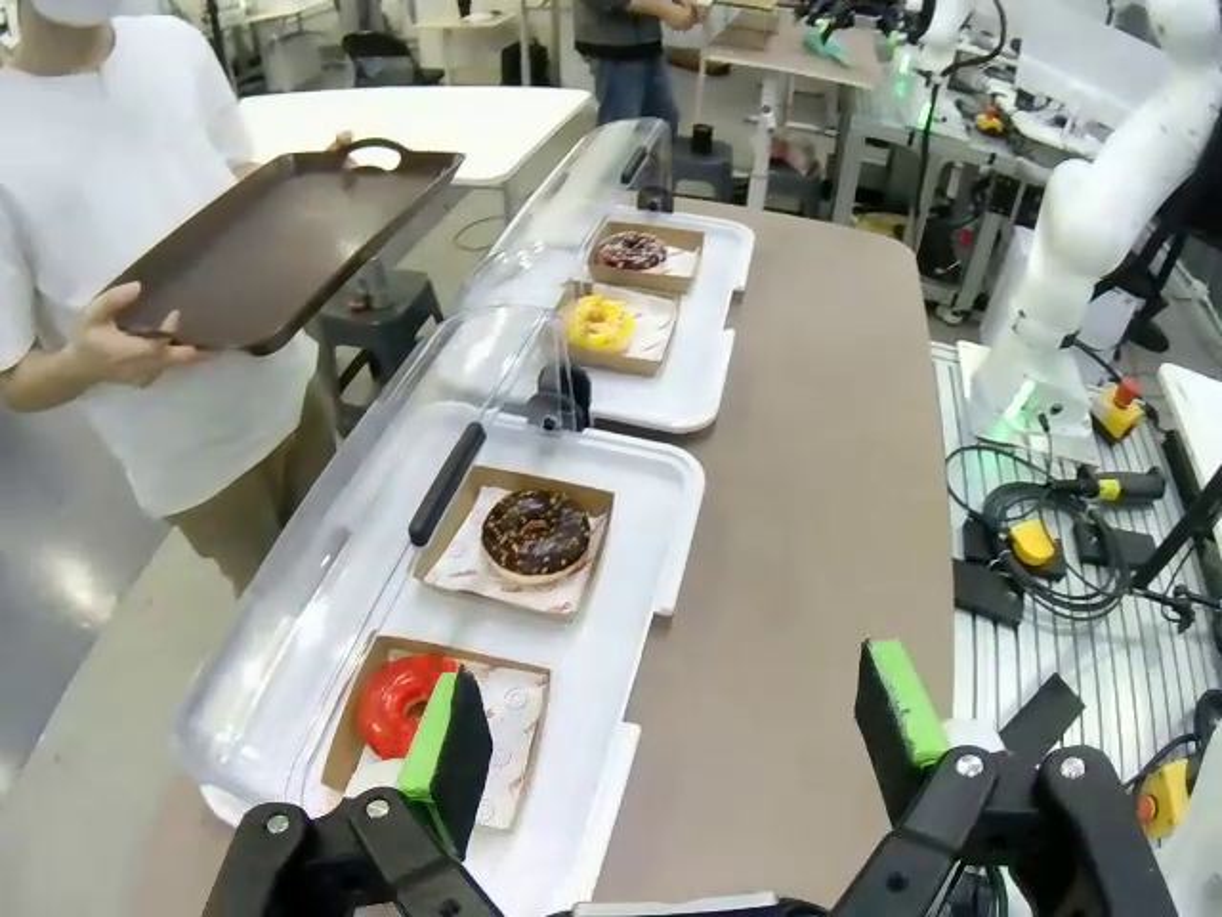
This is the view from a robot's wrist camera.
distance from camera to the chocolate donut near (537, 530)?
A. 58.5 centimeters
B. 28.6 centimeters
A
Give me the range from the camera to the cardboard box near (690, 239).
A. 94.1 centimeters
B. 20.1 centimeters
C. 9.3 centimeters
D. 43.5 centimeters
A
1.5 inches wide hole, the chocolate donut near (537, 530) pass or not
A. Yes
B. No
B
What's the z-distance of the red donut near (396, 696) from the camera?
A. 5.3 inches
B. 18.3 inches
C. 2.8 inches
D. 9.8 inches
B
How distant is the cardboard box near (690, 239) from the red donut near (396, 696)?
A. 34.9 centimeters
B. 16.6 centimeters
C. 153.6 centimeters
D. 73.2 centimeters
D
